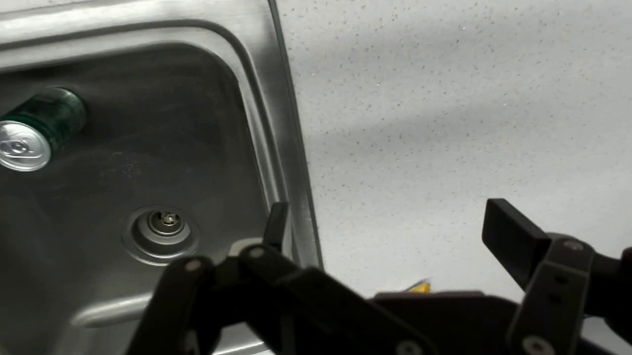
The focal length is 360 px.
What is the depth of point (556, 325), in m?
0.077
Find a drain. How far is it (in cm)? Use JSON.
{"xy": [161, 233], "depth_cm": 57.8}
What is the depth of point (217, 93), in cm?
45.2
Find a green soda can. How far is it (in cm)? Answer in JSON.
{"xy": [40, 124], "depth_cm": 35.2}
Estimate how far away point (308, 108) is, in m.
0.363
